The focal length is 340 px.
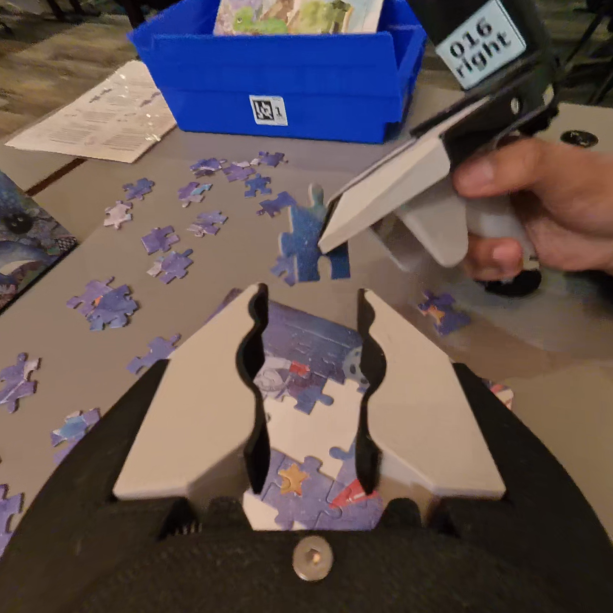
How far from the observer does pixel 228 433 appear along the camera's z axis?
0.07 metres

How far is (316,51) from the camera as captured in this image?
0.33 meters

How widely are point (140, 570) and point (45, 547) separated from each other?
0.064 feet

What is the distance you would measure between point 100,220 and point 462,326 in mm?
360

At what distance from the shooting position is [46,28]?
3.57 metres

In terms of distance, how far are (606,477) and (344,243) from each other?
0.19m

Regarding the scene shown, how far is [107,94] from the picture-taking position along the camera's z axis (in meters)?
0.57

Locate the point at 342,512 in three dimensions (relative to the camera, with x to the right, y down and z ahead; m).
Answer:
(0.020, 0.110, 0.175)

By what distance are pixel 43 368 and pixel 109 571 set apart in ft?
0.87

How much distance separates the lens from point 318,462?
7.58 inches

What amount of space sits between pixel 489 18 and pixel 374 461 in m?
0.23

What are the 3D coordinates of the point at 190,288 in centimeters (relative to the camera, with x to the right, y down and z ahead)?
(-9.6, -1.4, 29.2)

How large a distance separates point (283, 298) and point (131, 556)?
224mm

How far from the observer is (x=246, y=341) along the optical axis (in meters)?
0.10

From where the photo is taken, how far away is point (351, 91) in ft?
1.16

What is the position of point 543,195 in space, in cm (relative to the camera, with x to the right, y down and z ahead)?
(11.8, -5.4, 16.9)

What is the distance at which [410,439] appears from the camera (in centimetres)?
7.0

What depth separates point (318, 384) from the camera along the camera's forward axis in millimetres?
222
